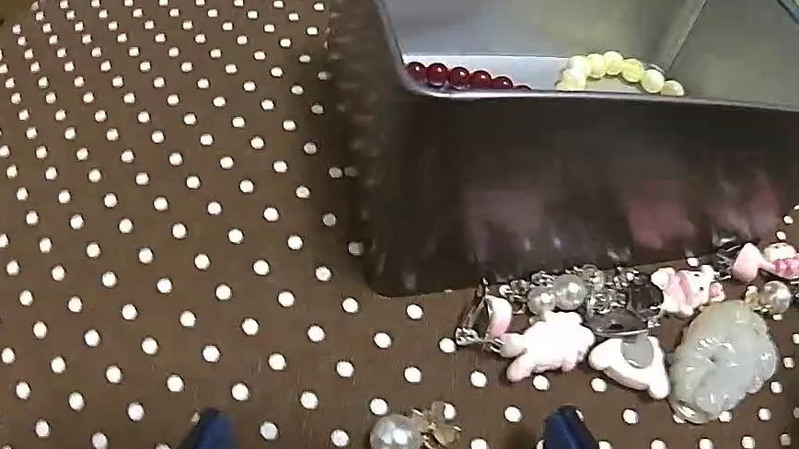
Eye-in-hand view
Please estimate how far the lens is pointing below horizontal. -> 54°.
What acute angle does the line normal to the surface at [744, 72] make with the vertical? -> 88°.
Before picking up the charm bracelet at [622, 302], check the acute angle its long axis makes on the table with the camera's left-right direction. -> 7°.
